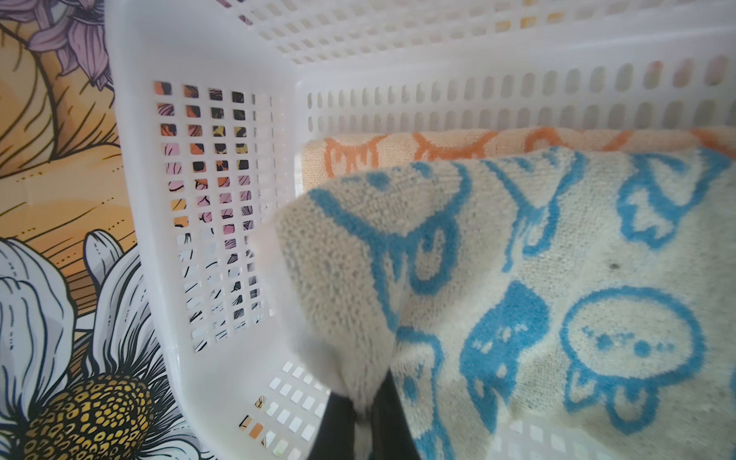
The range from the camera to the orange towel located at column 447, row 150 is 150 millimetres.
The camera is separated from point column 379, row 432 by 66 millimetres.
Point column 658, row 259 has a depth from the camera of 105 millimetres.
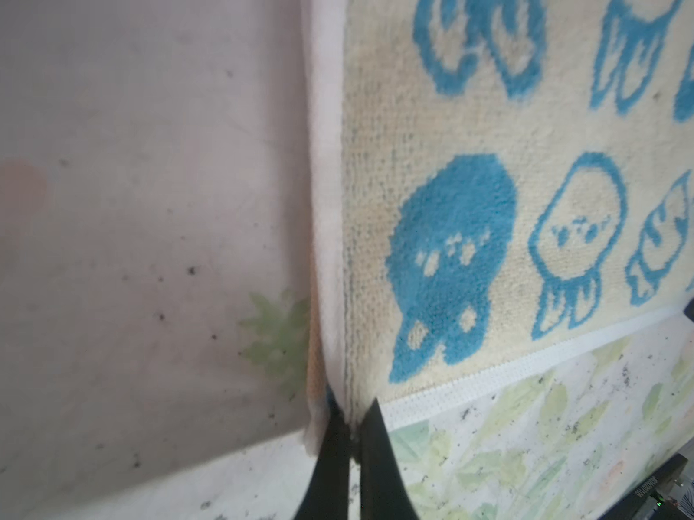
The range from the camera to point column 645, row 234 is 131 millimetres.
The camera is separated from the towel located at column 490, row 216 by 88 millimetres.
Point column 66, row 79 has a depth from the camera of 49 millimetres.
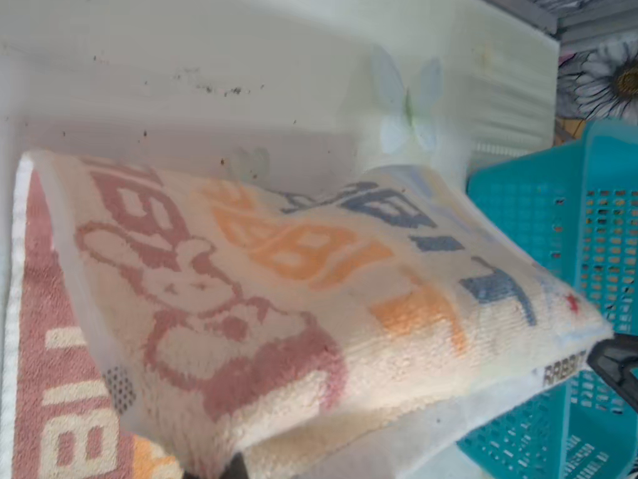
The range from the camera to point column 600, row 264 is 607 millimetres.
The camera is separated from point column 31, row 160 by 175 millimetres.
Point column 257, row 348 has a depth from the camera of 103 millimetres.
